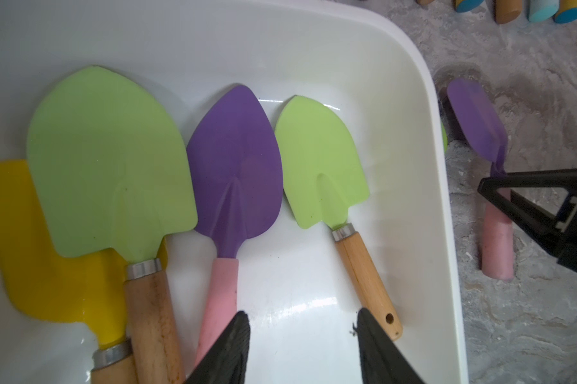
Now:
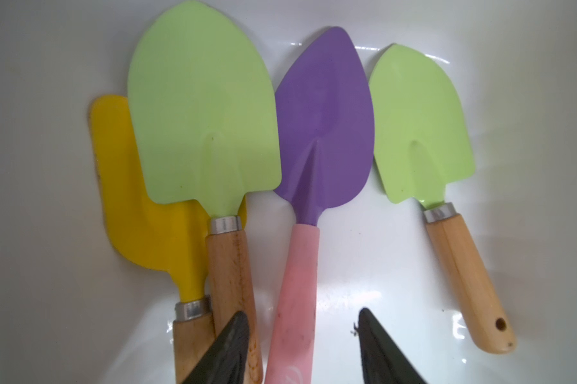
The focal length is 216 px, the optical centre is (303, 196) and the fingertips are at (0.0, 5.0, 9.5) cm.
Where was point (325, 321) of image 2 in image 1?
[253, 340]
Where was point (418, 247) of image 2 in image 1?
[331, 262]
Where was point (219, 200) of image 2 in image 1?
[136, 246]
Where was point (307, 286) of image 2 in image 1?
[226, 314]
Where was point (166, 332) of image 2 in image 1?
[85, 381]
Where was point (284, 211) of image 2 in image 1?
[206, 246]
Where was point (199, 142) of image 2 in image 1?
[111, 195]
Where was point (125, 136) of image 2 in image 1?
[25, 197]
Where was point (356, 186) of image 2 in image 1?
[270, 218]
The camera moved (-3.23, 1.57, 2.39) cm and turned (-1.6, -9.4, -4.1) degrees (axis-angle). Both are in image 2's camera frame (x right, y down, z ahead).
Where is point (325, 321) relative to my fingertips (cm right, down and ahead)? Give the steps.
In image 1: (253, 340)
Lens distortion: small
Corrected for the turn = (253, 340) rotated by (1.6, 9.4, 4.1) degrees = (280, 325)
Parallax in x = 280 − 325 = -45 px
Pixels from centre = 280 − 303 = -23 px
Depth = (focal length × move right − pixels from centre × move ahead) ÷ parallax = (216 × (-3.23) − (-23) × 2.39) ÷ (-45) = (-697.68 − (-54.97)) ÷ (-45) = -642.71 ÷ (-45) = 14.3 cm
Right of the camera ≈ 1.5 cm
Down from the camera ≈ 7.7 cm
From the fingertips = (right, down, depth) − fingertips = (1.5, 7.7, 14.3) − (0.0, 5.0, 9.5) = (1.5, 2.7, 4.8) cm
Between the fingers? no
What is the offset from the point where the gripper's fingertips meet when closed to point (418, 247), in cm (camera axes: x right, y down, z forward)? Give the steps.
In image 1: (331, 262)
Lens distortion: small
Corrected for the turn = (331, 262) rotated by (1.6, 9.4, 4.1) degrees = (363, 261)
Parallax in x = 363 − 418 = -55 px
Pixels from centre = 363 − 303 = 60 px
Depth = (focal length × move right − pixels from centre × move ahead) ÷ parallax = (216 × (-3.23) − 60 × 2.39) ÷ (-55) = (-697.68 − 143.4) ÷ (-55) = -841.08 ÷ (-55) = 15.3 cm
Right of the camera ≈ 8.2 cm
Down from the camera ≈ 3.4 cm
From the fingertips = (right, down, depth) − fingertips = (8.2, 3.4, 15.3) − (0.0, 5.0, 9.5) = (8.2, -1.6, 5.8) cm
Between the fingers? no
